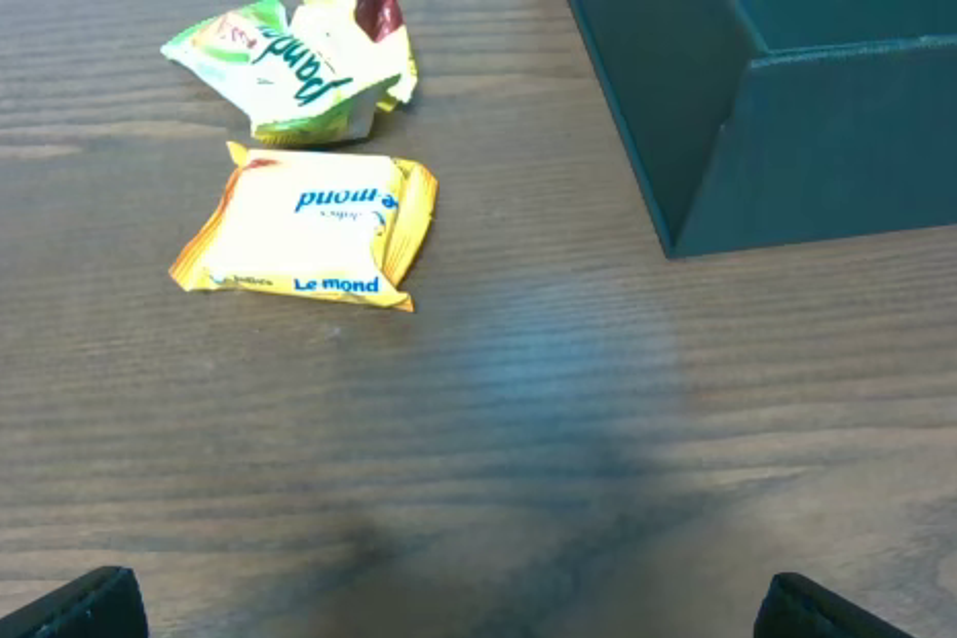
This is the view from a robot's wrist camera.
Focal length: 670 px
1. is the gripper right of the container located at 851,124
no
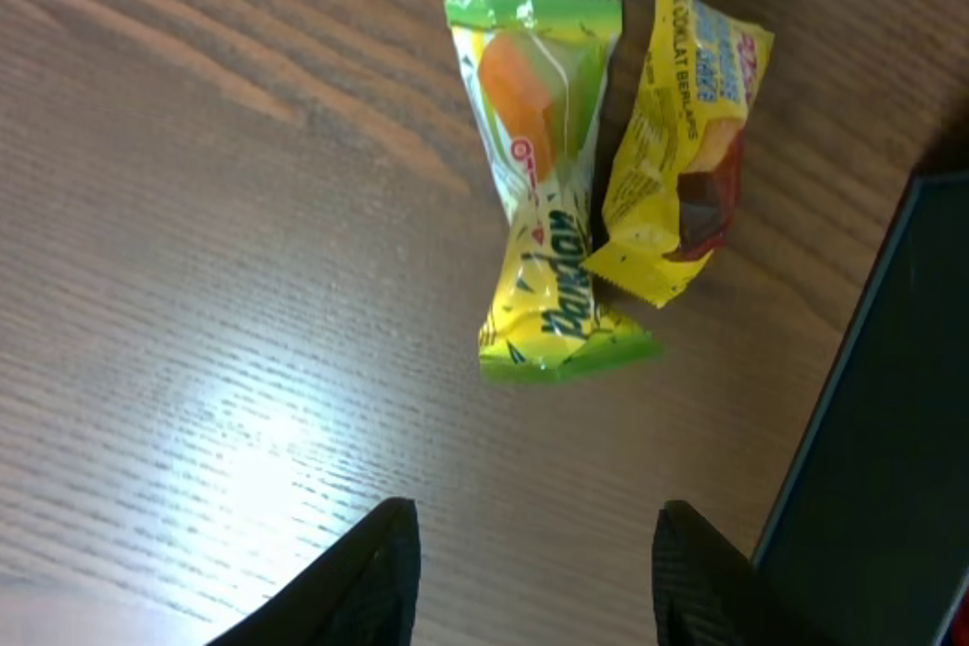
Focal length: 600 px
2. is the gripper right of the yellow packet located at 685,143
no
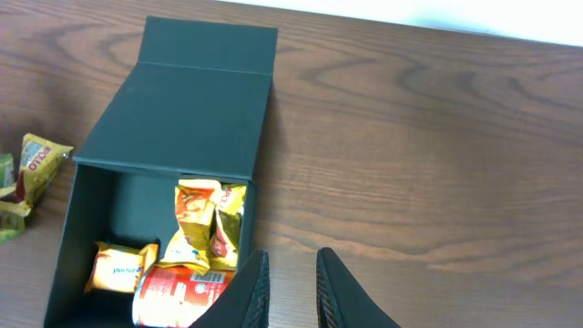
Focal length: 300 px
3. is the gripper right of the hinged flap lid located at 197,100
yes
